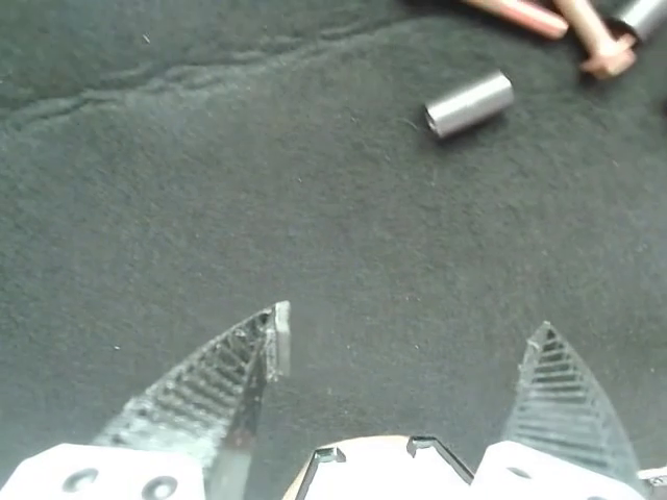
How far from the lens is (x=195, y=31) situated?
20.4cm

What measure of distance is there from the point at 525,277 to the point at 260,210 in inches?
5.24

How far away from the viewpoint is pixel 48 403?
10.33 inches

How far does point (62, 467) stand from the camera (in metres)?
0.071

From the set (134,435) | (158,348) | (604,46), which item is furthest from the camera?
(158,348)

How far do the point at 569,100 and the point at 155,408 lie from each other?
20.6cm

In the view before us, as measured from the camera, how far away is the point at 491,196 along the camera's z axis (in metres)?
0.221

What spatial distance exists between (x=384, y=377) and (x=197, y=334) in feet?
0.329

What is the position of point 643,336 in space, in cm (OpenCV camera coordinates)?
(16.3, 4.8, 24.1)

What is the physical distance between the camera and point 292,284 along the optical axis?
9.29 inches

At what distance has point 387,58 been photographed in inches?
8.09

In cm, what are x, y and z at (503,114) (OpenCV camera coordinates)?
(8.0, -5.7, 21.1)

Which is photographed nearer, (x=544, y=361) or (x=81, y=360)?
(x=544, y=361)

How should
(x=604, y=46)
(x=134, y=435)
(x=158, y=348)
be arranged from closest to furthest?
1. (x=134, y=435)
2. (x=604, y=46)
3. (x=158, y=348)

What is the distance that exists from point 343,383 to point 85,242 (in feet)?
0.488

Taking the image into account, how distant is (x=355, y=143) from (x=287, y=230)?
52 millimetres

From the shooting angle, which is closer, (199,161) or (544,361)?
(544,361)

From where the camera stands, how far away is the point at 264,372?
4.55 inches

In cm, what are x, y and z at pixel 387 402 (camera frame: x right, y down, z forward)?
(3.4, 8.6, 25.6)

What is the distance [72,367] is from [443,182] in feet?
0.704

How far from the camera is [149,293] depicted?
0.239 meters

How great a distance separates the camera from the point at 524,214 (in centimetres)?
22.3
